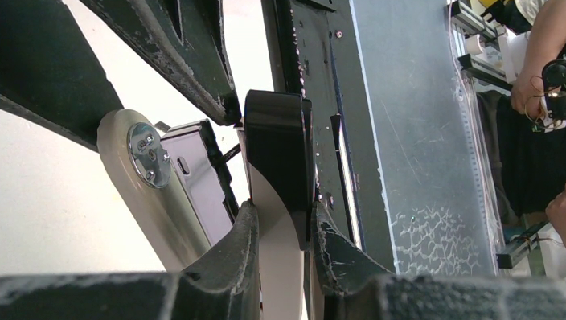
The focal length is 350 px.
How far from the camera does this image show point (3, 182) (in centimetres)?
20.0

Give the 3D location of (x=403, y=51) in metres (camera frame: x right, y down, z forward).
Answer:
(0.198, -0.176, 0.564)

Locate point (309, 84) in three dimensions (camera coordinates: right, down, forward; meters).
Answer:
(0.030, -0.084, 0.392)

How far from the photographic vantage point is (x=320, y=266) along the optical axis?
0.082 metres

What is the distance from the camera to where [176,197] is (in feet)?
0.475

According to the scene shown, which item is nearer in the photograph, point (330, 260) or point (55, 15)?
point (330, 260)

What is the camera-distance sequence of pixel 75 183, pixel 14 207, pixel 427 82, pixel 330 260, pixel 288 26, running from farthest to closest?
pixel 427 82, pixel 288 26, pixel 75 183, pixel 14 207, pixel 330 260

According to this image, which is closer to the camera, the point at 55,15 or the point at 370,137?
the point at 55,15

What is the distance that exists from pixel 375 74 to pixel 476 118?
0.389m

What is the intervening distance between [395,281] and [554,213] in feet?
2.992

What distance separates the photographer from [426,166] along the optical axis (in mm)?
543

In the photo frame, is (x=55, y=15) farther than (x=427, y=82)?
No

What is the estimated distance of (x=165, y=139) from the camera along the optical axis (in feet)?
0.448

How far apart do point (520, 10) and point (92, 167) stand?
254.9cm

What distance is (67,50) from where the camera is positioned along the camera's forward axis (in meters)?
0.138

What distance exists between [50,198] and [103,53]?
0.351 feet

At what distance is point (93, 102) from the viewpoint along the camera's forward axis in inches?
5.57

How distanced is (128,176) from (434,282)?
121 millimetres

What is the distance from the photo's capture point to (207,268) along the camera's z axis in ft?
0.261

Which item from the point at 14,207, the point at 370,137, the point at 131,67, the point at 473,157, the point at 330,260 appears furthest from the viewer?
the point at 473,157

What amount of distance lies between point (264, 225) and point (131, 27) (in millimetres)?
69

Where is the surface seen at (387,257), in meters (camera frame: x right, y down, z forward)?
(0.132, 0.123, 0.429)

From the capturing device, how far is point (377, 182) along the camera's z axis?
17.42 inches
